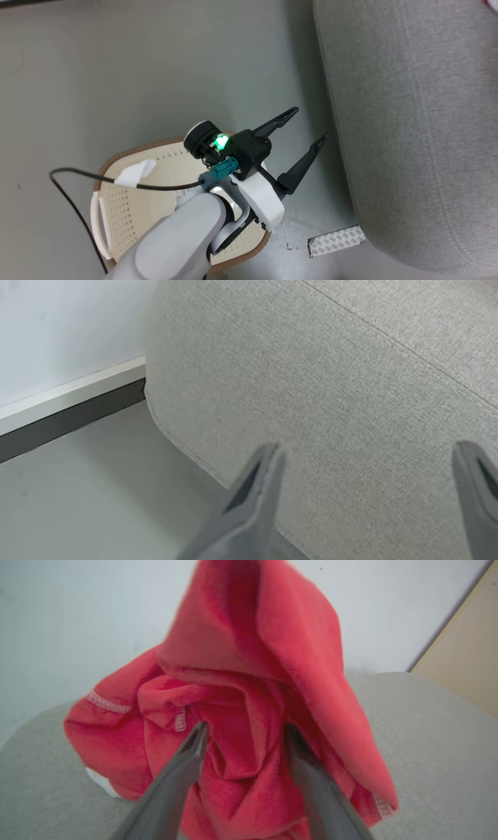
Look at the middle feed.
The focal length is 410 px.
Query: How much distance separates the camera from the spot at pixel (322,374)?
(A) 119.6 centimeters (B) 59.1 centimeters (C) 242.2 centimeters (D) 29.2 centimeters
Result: D
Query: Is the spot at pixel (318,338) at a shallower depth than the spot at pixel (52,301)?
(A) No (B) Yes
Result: B
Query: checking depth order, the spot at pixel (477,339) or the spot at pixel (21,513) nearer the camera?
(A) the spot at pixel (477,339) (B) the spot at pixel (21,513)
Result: A
